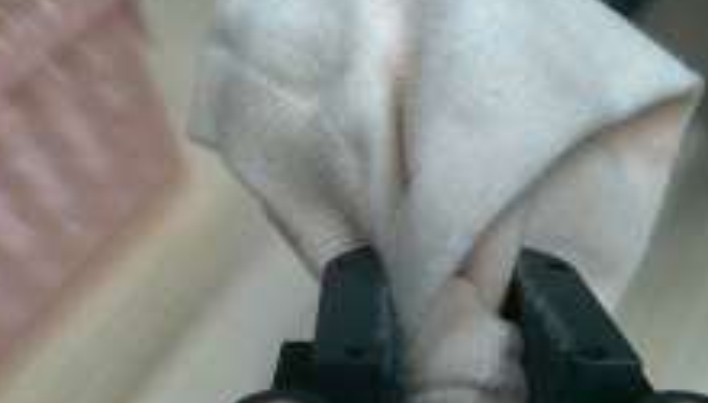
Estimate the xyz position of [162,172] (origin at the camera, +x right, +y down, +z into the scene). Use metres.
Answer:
(-0.061, -0.009, 0.229)

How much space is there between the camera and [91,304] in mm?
220

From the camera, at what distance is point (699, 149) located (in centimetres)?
23.5

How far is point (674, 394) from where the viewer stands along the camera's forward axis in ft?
0.24

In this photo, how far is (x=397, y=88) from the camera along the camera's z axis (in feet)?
0.32

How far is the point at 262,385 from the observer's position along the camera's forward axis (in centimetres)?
20.0

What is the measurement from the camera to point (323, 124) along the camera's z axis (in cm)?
10.1

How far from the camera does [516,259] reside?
97mm

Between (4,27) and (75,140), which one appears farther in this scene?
(4,27)

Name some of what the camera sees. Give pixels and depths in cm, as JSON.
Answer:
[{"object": "beige sock", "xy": [458, 149], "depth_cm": 8.8}]

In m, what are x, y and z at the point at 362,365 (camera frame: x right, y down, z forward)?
(0.001, 0.018, 0.075)

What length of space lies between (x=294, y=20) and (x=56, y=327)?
6.05 inches

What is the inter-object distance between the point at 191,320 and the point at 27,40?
0.298ft

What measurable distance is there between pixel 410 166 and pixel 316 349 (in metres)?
0.03

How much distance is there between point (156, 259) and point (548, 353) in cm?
17.2

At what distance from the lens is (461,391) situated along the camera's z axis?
0.280ft

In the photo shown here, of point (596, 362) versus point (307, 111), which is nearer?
point (596, 362)

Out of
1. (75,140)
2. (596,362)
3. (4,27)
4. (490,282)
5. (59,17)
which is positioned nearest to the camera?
(596,362)
